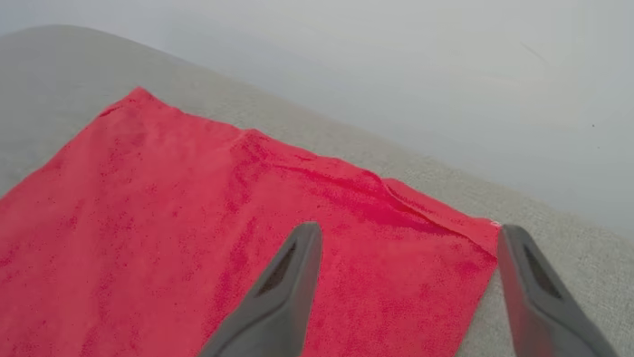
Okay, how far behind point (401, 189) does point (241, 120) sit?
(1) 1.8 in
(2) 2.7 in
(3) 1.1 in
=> 2
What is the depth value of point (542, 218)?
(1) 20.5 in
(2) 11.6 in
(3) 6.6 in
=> 2
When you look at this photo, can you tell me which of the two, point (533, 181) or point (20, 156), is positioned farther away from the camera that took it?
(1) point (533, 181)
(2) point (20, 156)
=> 1
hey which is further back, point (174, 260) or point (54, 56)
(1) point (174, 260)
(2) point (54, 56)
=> 2
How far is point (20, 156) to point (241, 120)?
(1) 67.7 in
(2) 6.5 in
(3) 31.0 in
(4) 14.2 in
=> 2
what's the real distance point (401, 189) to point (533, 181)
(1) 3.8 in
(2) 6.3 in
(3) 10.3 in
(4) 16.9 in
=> 3
